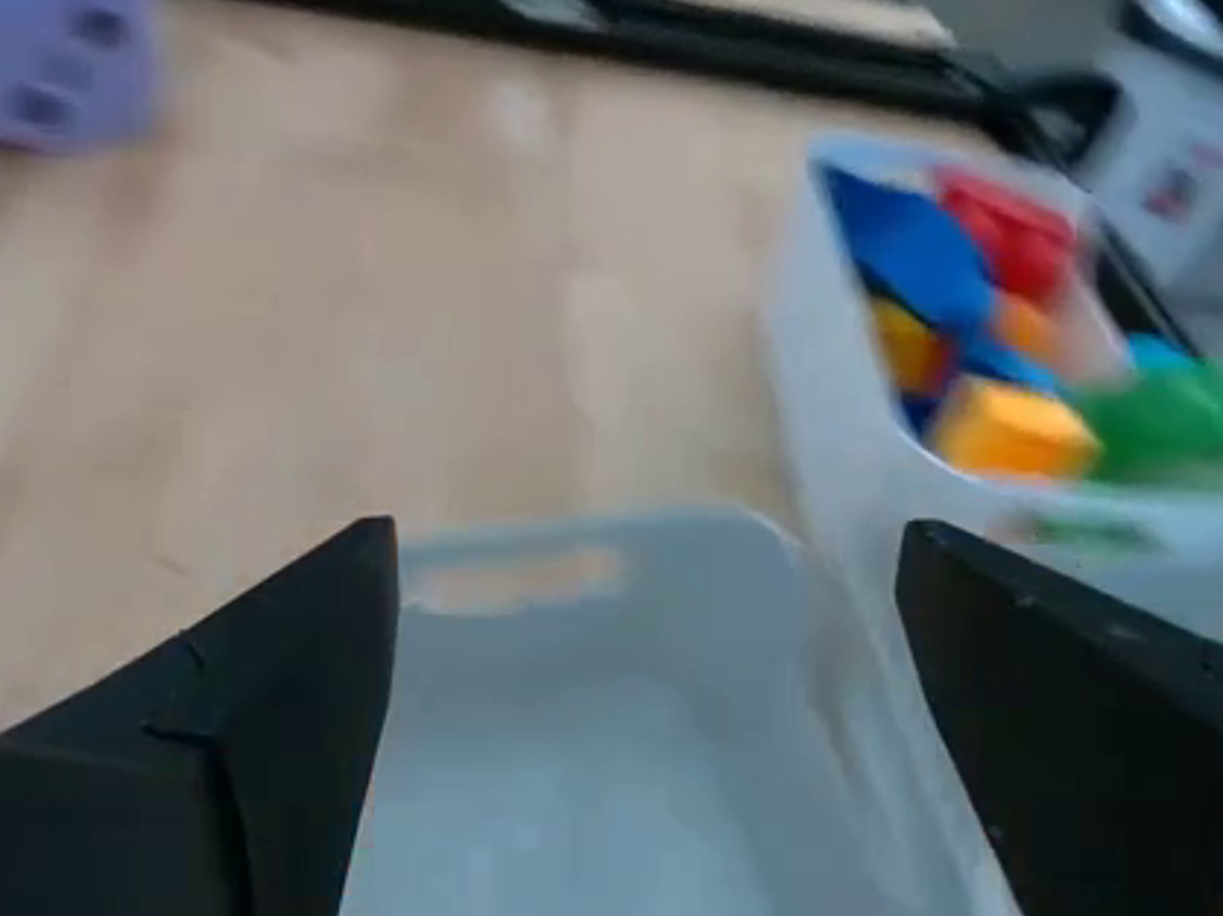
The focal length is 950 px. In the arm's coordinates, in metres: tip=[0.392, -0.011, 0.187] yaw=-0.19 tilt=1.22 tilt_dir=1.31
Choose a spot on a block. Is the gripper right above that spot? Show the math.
Block: at (1007, 431)
Where the gripper would land: below the image
Gap right in the image ~ 0.137 m
Gap up in the image ~ 0.134 m
Image right, in the arm's axes = (cos(yaw), sin(yaw)) = (cos(-0.19), sin(-0.19)) = (0.982, -0.189)
Image up, in the arm's axes = (-sin(yaw), cos(yaw)) = (0.189, 0.982)
Move = gap right * image right + gap up * image up = 0.137 * (0.982, -0.189) + 0.134 * (0.189, 0.982) = (0.160, 0.106) m
Goal = tip + move = (0.392, -0.011) + (0.160, 0.106) = (0.552, 0.095) m
Distance to move = sqrt(0.160**2 + 0.106**2) = 0.192 m
Lined up (within 0.02 m)? 0.192 >= 0.02, so no
